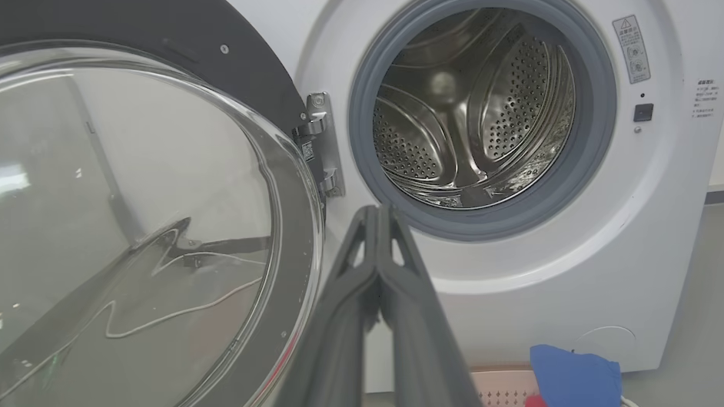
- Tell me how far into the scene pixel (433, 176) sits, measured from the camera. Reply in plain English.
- It's 89.1 cm away.
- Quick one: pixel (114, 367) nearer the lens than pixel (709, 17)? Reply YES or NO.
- YES
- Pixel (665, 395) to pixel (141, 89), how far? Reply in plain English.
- The distance is about 84.5 cm.
